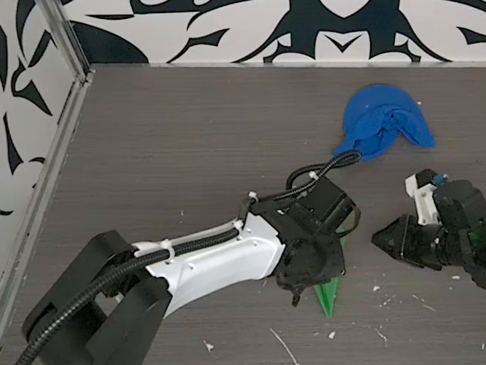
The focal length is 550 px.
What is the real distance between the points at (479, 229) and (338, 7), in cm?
61.7
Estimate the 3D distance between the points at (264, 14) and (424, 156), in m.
0.450
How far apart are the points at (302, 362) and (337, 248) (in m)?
0.190
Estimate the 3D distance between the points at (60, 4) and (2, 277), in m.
0.551
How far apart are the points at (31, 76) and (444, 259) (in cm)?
85.6
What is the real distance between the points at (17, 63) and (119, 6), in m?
0.229
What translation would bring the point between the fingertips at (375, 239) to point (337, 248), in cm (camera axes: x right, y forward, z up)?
-6.6, -9.7, 0.8
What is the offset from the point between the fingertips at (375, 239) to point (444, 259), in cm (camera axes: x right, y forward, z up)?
8.4, -12.6, -0.2
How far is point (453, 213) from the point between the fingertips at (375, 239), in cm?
20.5
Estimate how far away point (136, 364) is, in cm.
49.0
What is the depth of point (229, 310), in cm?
88.2
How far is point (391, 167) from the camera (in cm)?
109.2
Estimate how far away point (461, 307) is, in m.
0.891
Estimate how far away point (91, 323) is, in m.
0.456
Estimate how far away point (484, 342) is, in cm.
85.7
